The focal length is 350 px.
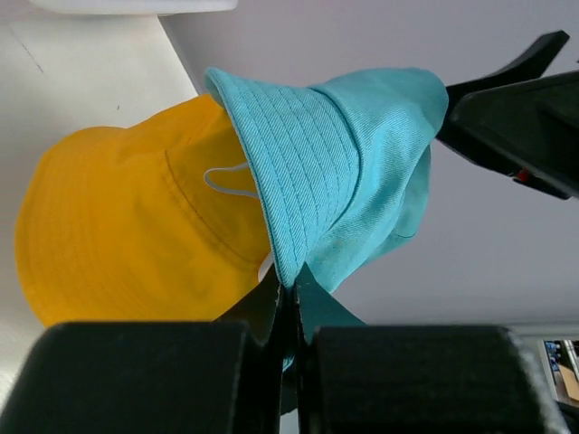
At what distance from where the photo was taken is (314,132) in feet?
0.41

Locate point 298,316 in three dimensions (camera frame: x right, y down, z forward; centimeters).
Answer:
(0.1, 2.3, 8.5)

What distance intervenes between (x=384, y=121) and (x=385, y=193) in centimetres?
3.0

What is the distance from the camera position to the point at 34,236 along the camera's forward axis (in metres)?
0.22

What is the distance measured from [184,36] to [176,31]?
0.01 metres

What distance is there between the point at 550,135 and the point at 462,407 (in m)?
0.18

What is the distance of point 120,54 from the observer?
43.1cm

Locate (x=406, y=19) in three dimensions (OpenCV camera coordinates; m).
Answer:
(0.152, -0.267, 0.467)

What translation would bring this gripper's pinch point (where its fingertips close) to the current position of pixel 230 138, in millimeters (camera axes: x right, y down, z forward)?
(-27, -55, 12)

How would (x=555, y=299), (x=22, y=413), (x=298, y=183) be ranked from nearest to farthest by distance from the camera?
(x=22, y=413) < (x=298, y=183) < (x=555, y=299)

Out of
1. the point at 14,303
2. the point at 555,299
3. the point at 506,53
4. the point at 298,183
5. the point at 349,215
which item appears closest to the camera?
the point at 298,183

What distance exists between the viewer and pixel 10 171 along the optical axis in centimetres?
30.4

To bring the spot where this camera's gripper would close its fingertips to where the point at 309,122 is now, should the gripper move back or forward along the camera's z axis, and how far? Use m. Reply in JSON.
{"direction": "back", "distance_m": 0.024}

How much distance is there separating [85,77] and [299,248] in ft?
1.29

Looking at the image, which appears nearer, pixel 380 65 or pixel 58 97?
pixel 58 97

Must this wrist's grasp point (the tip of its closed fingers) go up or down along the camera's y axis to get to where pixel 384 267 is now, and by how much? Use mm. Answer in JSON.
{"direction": "down", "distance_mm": 74}

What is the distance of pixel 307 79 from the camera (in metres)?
0.55

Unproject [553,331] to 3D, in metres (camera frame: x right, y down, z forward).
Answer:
(0.462, 0.198, 0.621)

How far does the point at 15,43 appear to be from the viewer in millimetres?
330

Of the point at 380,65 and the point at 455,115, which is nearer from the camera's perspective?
the point at 455,115

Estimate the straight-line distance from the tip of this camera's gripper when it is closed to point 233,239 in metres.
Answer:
0.04

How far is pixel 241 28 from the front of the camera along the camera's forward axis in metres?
0.54

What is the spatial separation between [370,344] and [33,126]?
0.40 meters

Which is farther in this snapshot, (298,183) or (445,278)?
(445,278)

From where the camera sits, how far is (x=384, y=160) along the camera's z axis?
0.14 m

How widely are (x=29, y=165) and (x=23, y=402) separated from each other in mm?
365

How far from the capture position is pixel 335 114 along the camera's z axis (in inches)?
5.26
